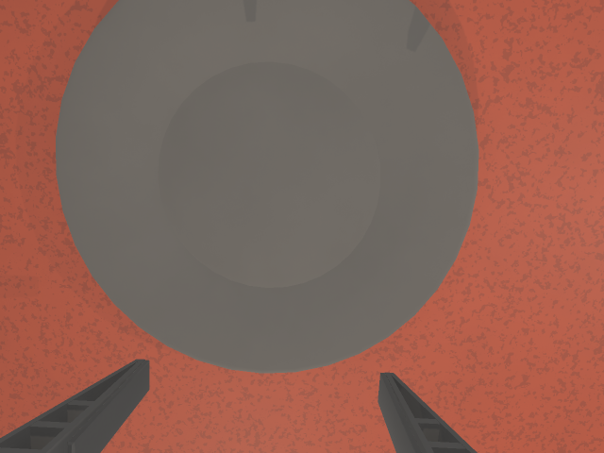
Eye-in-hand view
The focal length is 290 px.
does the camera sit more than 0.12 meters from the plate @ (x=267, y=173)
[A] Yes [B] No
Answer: [A] Yes
